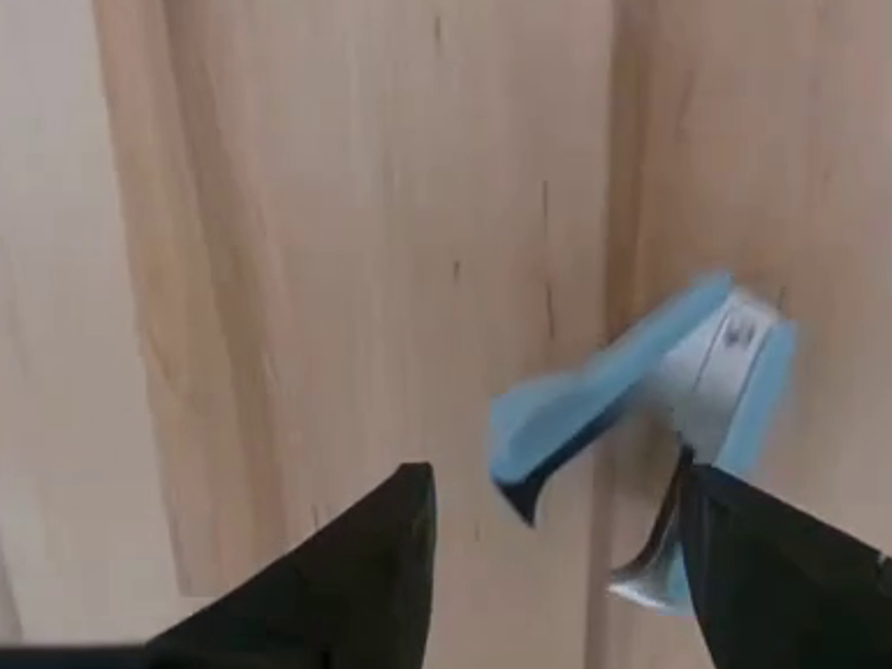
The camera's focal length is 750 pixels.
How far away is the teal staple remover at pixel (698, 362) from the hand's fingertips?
About 4 centimeters

